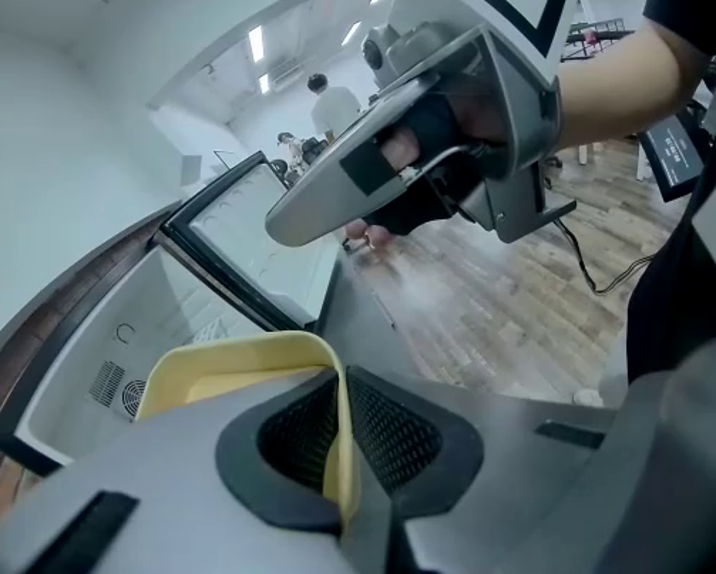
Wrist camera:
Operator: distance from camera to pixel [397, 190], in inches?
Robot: 3.4 in from the camera.
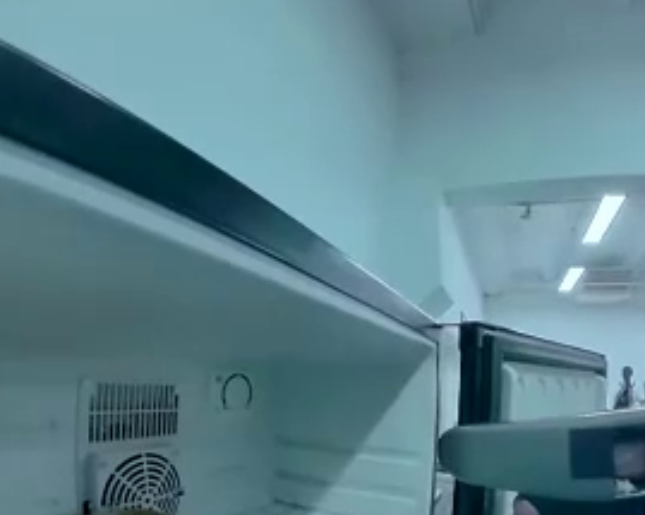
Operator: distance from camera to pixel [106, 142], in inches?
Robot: 3.3 in from the camera.
